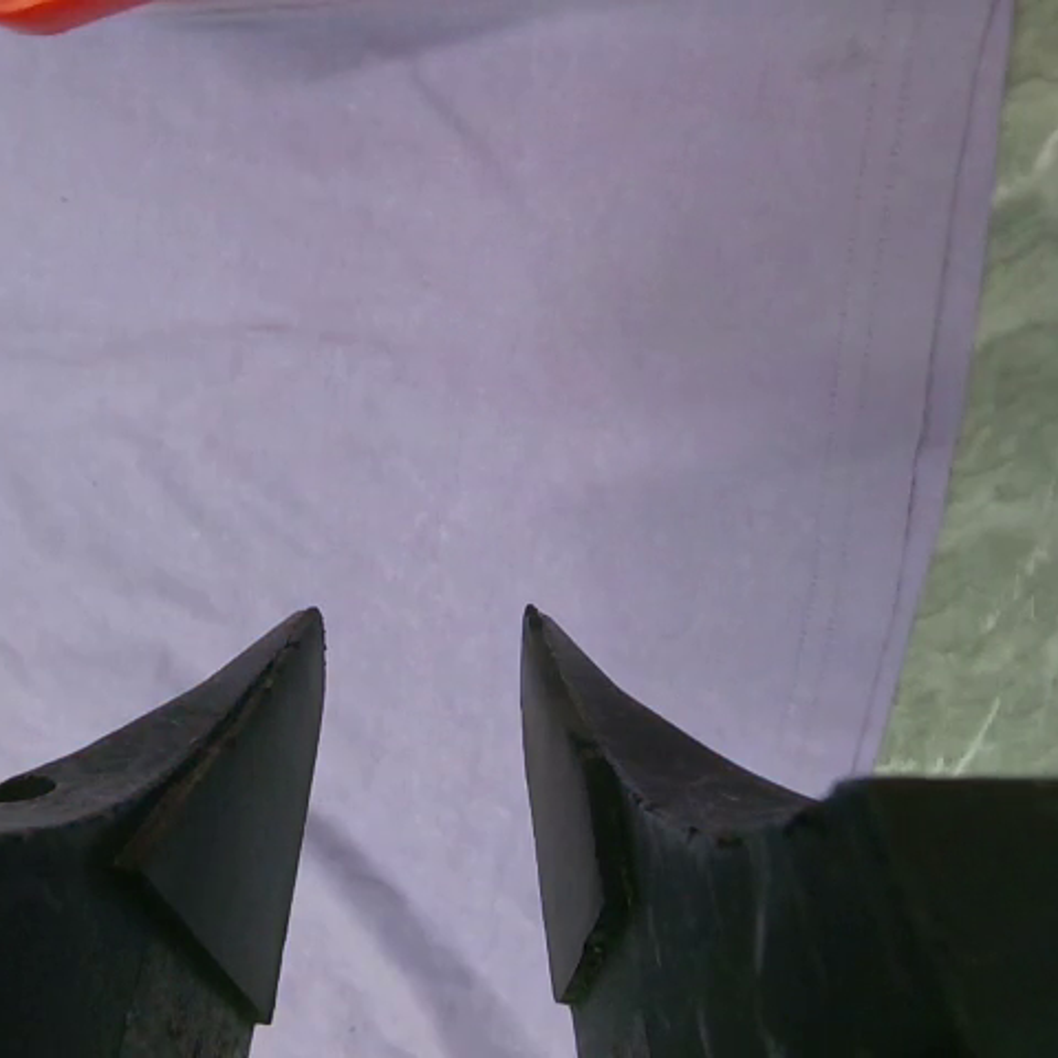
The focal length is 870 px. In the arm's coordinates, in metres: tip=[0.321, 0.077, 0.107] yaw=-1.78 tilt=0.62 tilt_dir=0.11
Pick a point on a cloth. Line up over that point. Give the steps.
Cloth: at (155, 331)
Going straight down, the gripper lands at: (510, 493)
Offset right in the picture ~ -0.102 m
Offset up in the picture ~ 0.043 m
Picture right, in the arm's axes = (cos(yaw), sin(yaw)) = (cos(-1.78), sin(-1.78)) = (-0.208, -0.978)
Picture up, in the arm's axes = (-sin(yaw), cos(yaw)) = (0.978, -0.208)
Move = offset right * picture right + offset up * picture up = -0.102 * (-0.208, -0.978) + 0.043 * (0.978, -0.208) = (0.063, 0.091) m
Target = tip + move = (0.321, 0.077) + (0.063, 0.091) = (0.384, 0.168) m
Length of the move = sqrt(0.063**2 + 0.091**2) = 0.111 m
Lined up already (within 0.02 m)? 0.111 >= 0.02, so no
